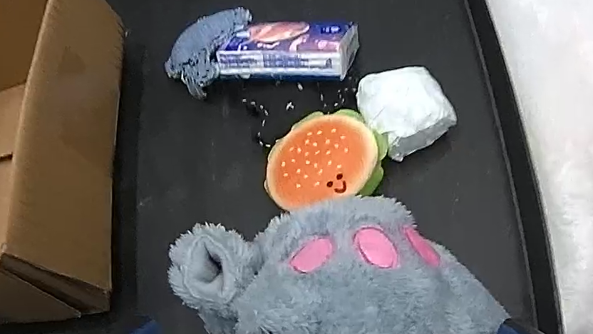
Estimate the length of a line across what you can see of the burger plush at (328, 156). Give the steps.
Actual size ≈ 5.9 cm
Opposite edges: (265, 169), (387, 144)
Size in the image = √((387 - 265)² + (169 - 144)²) = 125 px
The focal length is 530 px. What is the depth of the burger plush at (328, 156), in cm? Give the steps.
Distance = focal length · actual size / size in the image = 530 · 5.9 / 125 = 25.0 cm
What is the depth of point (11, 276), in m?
0.19
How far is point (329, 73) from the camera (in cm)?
26.3
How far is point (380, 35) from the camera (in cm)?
30.0
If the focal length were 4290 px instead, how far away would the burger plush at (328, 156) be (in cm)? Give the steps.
Distance = focal length · actual size / size in the image = 4290 · 5.9 / 125 = 202.5 cm
